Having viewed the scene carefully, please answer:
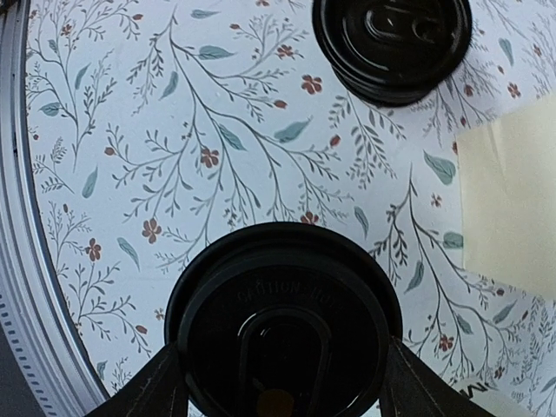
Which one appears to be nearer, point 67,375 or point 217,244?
point 217,244

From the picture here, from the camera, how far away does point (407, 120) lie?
8.31 inches

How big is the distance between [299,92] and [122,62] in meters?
0.161

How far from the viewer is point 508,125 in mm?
141

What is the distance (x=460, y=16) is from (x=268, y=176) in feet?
0.543

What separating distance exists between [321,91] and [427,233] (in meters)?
0.137

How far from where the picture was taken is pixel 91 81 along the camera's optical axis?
22.0 cm

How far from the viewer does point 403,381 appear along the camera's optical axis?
0.073 m

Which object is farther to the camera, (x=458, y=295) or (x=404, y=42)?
(x=458, y=295)

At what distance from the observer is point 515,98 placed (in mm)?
207

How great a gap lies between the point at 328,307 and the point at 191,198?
0.157 metres

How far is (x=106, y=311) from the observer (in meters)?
0.221

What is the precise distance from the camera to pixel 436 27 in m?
0.131

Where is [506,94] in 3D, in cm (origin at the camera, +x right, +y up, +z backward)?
(21.2, 10.5, -20.7)

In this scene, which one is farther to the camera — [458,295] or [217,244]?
[458,295]

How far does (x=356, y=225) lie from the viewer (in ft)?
0.699

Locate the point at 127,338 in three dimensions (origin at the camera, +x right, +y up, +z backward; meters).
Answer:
(-0.134, -0.116, -0.220)

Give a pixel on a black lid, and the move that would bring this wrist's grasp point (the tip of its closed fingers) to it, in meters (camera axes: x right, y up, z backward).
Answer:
(282, 334), offset (0.000, 0.013, 0.006)
